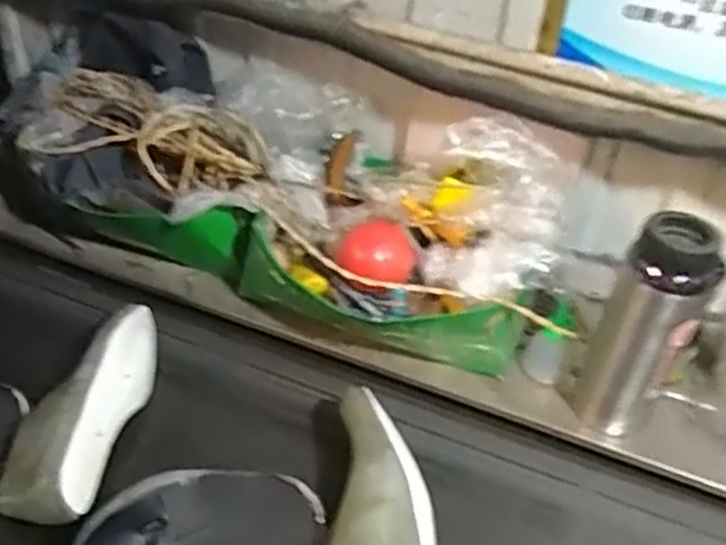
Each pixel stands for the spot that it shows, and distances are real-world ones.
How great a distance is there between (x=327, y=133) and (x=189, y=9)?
0.857 feet

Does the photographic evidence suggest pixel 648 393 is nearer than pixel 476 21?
Yes

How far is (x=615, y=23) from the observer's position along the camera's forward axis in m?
0.79

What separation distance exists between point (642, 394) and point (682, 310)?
105mm

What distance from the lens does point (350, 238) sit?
0.86 metres

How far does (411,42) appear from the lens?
885mm

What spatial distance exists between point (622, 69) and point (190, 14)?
1.912ft

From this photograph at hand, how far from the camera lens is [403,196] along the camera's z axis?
0.84 metres

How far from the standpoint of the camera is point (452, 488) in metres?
0.79

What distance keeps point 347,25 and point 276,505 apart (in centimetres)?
53.4

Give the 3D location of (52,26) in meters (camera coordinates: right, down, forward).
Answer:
(-0.526, -0.417, 1.350)

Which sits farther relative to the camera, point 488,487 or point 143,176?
point 143,176

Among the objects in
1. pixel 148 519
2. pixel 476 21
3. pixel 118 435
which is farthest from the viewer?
pixel 476 21

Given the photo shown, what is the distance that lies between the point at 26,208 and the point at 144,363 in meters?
0.43

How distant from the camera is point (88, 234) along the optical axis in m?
1.07

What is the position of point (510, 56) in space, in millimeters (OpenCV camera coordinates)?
(148, -217, 820)

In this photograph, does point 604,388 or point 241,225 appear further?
point 241,225

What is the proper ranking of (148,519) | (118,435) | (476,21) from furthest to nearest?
(476,21) > (118,435) > (148,519)

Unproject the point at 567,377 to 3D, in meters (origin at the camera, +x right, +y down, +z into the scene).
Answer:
(0.218, 0.113, 0.865)

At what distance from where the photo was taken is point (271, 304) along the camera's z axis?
0.93 metres

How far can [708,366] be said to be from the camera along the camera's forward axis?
0.87 meters

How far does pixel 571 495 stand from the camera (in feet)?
2.57

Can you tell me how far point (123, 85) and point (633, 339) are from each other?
2.497 ft
